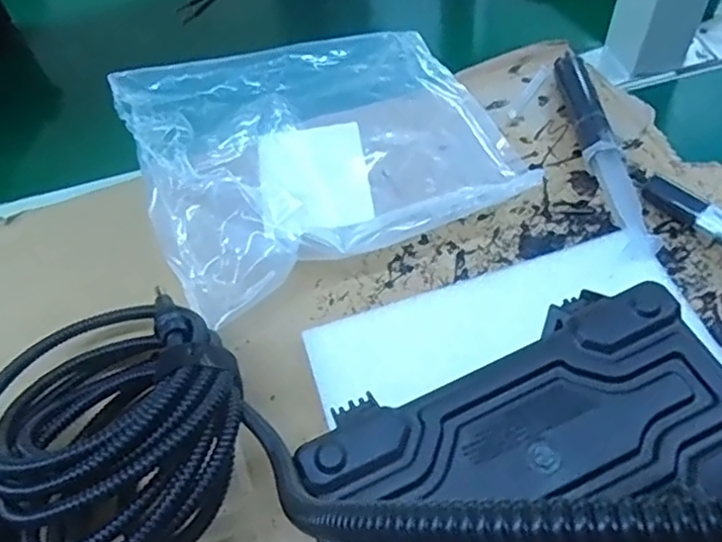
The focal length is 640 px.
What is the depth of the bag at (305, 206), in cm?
42.6
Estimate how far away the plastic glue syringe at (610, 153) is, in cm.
40.6
